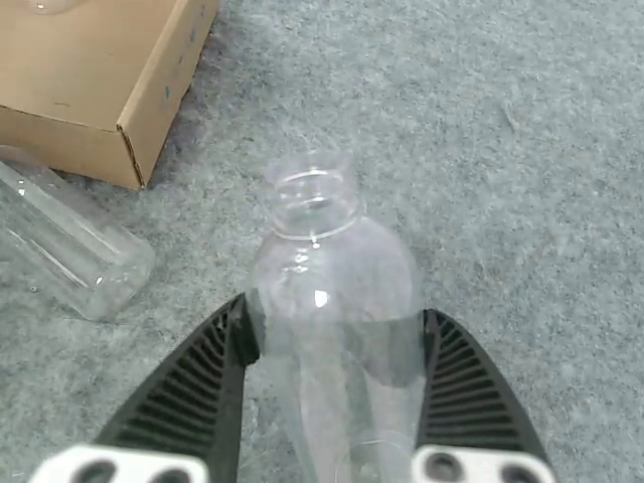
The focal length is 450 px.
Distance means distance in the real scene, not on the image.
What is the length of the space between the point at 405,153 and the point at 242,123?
0.355 feet

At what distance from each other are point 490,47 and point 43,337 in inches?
14.44

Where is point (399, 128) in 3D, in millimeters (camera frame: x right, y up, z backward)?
(47, 78, -312)

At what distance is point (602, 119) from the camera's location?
35.6cm

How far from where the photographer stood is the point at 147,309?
0.741ft

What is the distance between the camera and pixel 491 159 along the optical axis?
0.32 m

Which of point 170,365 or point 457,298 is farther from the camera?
point 457,298

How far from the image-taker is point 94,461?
0.07m

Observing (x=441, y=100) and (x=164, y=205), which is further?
(x=441, y=100)

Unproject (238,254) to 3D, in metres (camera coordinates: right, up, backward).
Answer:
(-0.051, -0.007, -0.249)

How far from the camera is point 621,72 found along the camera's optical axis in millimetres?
387

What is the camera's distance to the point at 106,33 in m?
0.30

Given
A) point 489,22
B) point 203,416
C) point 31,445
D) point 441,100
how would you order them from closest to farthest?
point 203,416
point 31,445
point 441,100
point 489,22

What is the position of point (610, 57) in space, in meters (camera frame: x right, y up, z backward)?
(0.242, 0.160, -0.394)

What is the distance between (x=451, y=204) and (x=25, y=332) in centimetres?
24.2

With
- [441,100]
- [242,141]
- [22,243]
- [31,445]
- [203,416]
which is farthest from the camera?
[441,100]

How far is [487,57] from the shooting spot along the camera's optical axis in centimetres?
36.3

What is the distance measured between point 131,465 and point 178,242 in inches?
7.17

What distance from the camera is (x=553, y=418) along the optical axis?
242mm

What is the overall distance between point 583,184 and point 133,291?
11.74 inches

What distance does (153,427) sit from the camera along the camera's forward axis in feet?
0.28

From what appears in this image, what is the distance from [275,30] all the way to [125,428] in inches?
12.26

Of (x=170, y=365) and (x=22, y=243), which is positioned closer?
(x=170, y=365)
